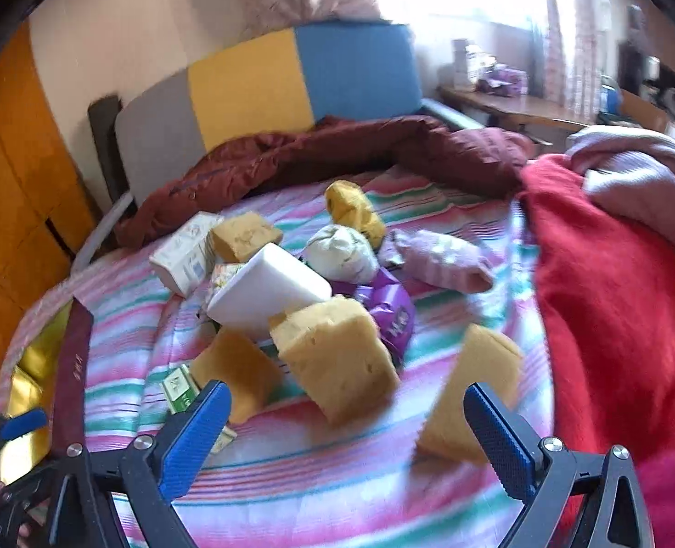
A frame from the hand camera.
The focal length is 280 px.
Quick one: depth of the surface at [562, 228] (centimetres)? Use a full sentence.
The depth of the surface at [562, 228] is 22.0 cm.
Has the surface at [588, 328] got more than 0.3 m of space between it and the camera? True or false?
false
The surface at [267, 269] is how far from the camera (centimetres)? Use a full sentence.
Looking through the camera, the surface at [267, 269] is about 17.4 cm away.
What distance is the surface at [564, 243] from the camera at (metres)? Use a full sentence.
The depth of the surface at [564, 243] is 0.208 m.
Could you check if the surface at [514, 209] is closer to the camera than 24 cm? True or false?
false
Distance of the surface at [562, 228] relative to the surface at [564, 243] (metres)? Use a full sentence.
From the surface at [564, 243] to the surface at [562, 228] it is 0.024 m.
